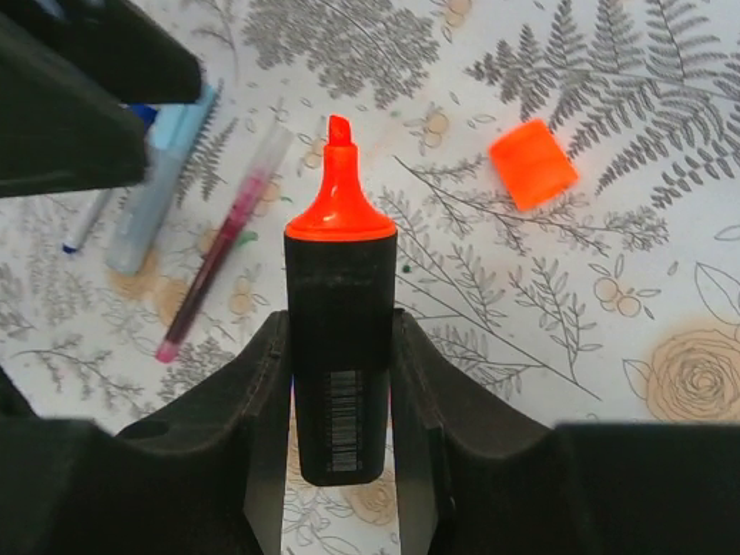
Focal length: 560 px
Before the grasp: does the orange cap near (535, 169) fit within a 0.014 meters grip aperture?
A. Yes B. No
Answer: B
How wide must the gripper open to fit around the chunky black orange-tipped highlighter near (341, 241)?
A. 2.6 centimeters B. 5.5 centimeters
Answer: A
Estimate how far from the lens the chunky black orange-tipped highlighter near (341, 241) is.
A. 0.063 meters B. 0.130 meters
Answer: B
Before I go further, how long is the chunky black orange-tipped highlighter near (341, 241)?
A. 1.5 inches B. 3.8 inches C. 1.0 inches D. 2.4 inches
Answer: B
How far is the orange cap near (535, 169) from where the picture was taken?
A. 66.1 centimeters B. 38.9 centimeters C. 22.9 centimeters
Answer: C
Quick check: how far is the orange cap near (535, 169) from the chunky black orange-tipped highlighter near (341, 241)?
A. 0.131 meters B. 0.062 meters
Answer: A
